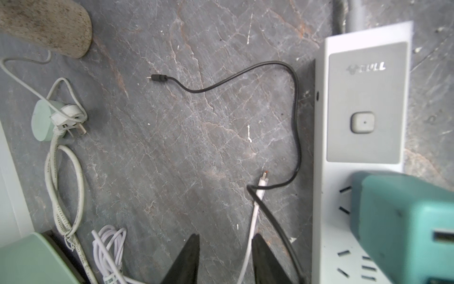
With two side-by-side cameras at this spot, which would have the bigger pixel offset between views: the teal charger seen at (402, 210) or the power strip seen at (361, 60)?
the teal charger
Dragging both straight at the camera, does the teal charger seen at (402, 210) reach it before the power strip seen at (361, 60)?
yes
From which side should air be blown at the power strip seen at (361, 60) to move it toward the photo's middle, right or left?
right
